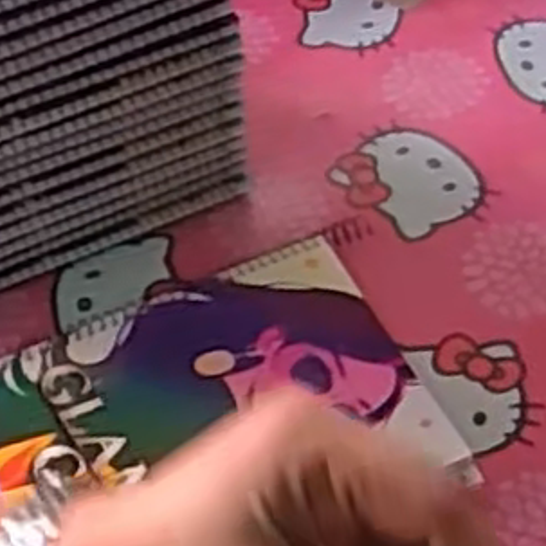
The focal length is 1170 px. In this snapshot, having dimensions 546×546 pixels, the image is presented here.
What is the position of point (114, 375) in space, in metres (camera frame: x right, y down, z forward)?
(-0.076, 0.049, 0.571)

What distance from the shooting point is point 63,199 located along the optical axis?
0.610m

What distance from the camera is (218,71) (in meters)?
0.594

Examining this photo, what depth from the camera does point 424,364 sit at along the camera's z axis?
1.953 feet

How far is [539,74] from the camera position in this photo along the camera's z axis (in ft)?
2.369

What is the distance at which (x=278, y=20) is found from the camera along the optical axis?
763 mm

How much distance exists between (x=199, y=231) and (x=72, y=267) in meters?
0.073

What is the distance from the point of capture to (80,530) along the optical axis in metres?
0.331

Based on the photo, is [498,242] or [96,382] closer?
[96,382]

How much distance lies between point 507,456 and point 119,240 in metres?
0.235

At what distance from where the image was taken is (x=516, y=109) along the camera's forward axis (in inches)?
27.74

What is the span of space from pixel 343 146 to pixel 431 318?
0.440 feet

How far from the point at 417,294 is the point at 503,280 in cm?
4.7

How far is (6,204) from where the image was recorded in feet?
1.946

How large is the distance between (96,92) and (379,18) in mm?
260

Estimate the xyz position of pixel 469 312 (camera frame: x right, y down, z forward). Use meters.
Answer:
(0.101, 0.020, 0.610)

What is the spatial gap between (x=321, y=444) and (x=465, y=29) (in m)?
0.497

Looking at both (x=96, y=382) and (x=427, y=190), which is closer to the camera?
(x=96, y=382)

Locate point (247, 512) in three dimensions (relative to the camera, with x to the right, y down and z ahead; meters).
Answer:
(-0.007, 0.061, 0.309)

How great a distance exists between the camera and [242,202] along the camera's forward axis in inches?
26.13
